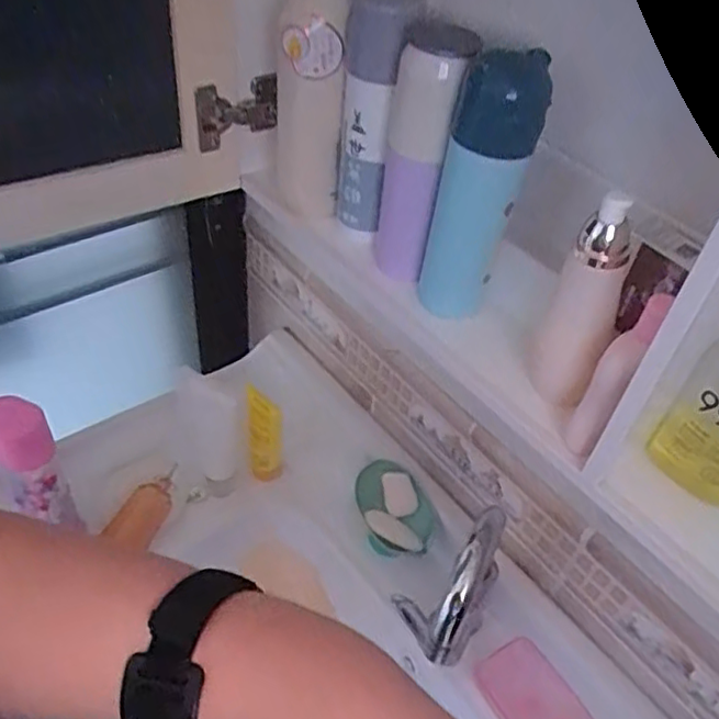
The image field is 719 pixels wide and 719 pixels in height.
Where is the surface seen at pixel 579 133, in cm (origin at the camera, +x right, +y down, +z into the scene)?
(14.5, -15.0, 45.7)

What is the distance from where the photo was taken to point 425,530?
76.2cm

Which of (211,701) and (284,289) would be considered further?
(284,289)

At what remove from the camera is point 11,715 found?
328 mm

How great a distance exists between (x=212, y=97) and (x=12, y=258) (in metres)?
0.344

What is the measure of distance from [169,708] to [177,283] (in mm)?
689

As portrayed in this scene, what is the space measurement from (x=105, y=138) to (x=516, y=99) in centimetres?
34.3

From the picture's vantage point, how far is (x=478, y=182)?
1.577ft

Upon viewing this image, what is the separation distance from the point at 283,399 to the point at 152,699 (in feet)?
2.062

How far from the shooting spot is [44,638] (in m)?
0.336

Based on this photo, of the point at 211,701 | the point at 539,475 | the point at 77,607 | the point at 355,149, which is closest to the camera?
the point at 211,701

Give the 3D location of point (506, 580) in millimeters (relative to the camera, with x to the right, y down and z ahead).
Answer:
(166, 249, 780)

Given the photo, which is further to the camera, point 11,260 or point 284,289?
point 284,289

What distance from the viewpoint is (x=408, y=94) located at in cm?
47.0

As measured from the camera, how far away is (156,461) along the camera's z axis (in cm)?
80.3

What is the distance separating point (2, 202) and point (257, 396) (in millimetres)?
315

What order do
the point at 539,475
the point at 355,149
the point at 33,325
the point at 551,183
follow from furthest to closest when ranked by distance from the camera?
the point at 33,325 > the point at 539,475 > the point at 355,149 > the point at 551,183

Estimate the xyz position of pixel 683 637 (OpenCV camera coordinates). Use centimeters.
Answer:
(27.5, 23.6, 58.7)

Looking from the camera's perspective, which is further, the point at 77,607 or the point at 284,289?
the point at 284,289

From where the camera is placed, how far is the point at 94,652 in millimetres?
338

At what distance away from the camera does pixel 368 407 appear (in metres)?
0.854

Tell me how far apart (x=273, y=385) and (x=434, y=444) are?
268 millimetres

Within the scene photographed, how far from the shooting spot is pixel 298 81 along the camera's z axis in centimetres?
50.2
